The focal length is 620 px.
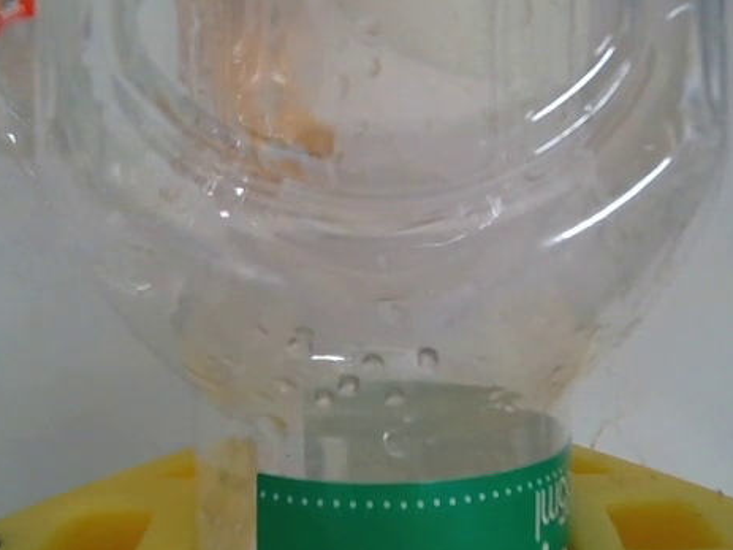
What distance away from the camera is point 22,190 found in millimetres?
261

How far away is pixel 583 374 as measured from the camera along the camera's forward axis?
246 millimetres

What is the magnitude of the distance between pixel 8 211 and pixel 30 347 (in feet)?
0.206

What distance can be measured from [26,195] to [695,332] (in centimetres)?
28.6

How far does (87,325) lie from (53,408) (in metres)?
0.032

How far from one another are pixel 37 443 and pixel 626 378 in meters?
0.219

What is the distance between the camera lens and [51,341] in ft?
0.770

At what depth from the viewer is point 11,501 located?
0.691 feet

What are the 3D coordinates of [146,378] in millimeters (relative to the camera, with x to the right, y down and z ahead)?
(-81, 38, 232)

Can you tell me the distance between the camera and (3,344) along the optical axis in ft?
0.764

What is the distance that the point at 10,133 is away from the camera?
267 mm

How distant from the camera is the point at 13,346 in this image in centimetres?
23.3

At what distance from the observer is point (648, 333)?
10.03 inches

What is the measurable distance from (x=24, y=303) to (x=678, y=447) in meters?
0.255

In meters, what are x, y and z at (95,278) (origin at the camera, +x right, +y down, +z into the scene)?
(-0.107, 0.001, 0.247)

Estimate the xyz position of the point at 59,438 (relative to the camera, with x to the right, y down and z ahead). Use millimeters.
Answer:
(-107, 57, 220)

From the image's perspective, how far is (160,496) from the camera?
0.074 meters

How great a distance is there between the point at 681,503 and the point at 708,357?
0.211 m
